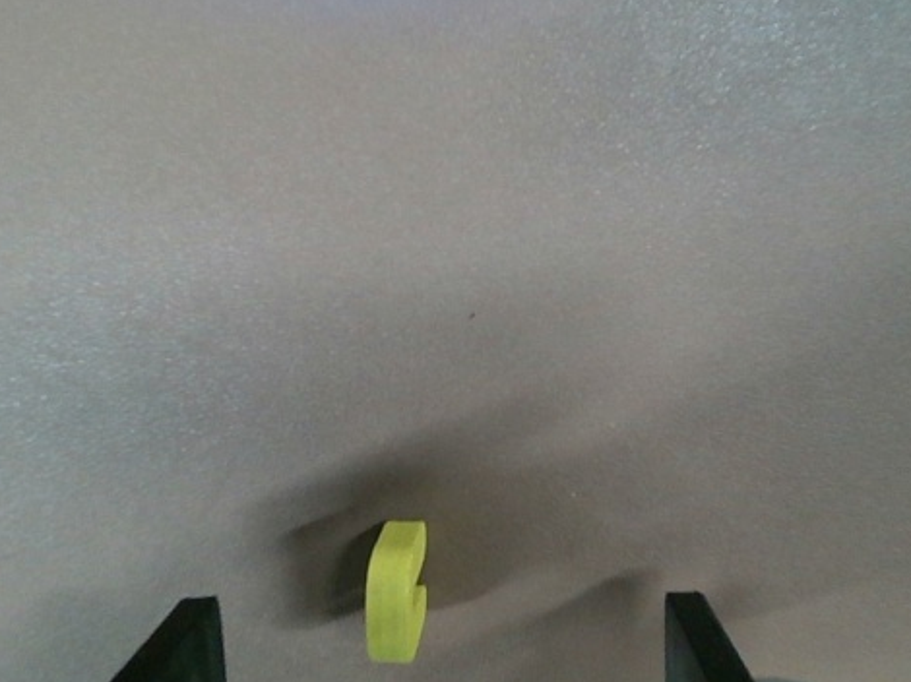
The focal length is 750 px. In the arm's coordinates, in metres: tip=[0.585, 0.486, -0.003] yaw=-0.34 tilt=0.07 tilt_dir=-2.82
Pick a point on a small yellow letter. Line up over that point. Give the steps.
Small yellow letter: at (394, 589)
Going straight down, the gripper lands at: (445, 605)
Error right in the picture ≈ -0.006 m
Error up in the picture ≈ 0.016 m
Picture right, in the arm's axes = (cos(yaw), sin(yaw)) = (cos(-0.34), sin(-0.34)) = (0.943, -0.333)
Picture up, in the arm's axes = (-sin(yaw), cos(yaw)) = (0.333, 0.943)
Move = error right * picture right + error up * picture up = -0.006 * (0.943, -0.333) + 0.016 * (0.333, 0.943) = (0.000, 0.017) m
New position = tip + move = (0.585, 0.486) + (0.000, 0.017) = (0.585, 0.503) m
Length of the move = sqrt(0.000^2 + 0.017^2) = 0.017 m
Lined up already (within 0.02 m)? 0.017 < 0.02, so yes
